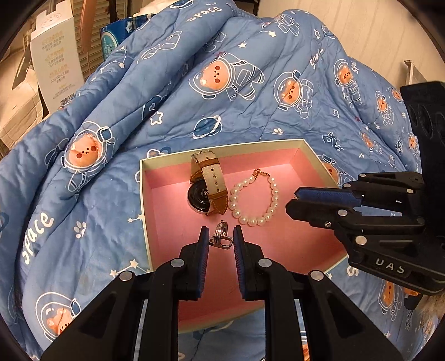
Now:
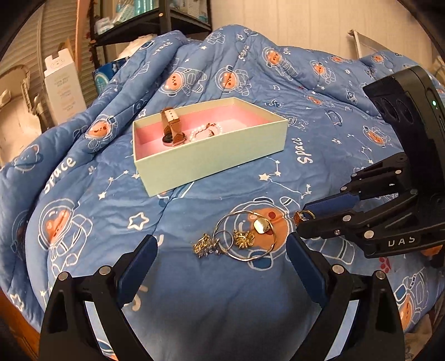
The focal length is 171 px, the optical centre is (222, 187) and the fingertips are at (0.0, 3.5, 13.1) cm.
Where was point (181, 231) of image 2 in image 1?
out of view
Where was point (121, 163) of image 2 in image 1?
[124, 237]
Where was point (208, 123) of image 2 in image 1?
[257, 171]
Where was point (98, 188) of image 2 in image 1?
[97, 286]
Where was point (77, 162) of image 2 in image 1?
[55, 220]
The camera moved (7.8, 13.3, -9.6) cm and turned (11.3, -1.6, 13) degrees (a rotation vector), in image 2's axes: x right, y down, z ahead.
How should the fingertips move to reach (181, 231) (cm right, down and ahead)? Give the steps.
Match in image 1: out of view, so can't triangulate
Estimated depth ≈ 14.8 cm
Right of the camera ≈ -3.7 cm
Down from the camera ≈ 4.0 cm
Offset = (right, down, depth) - fingertips = (-3.7, 4.0, 14.8) - (0.0, 3.5, 13.1) = (-3.7, 0.5, 1.7) cm
Between the fingers? no
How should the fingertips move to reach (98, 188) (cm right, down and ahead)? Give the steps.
Match in image 1: (97, 286)
Lens distortion: too large to triangulate
Estimated depth ≈ 18.5 cm
Right of the camera ≈ -16.7 cm
Down from the camera ≈ 0.1 cm
Offset = (right, down, depth) - fingertips = (-16.7, 0.1, 18.5) - (0.0, 3.5, 13.1) = (-16.7, -3.4, 5.4) cm
Between the fingers? no
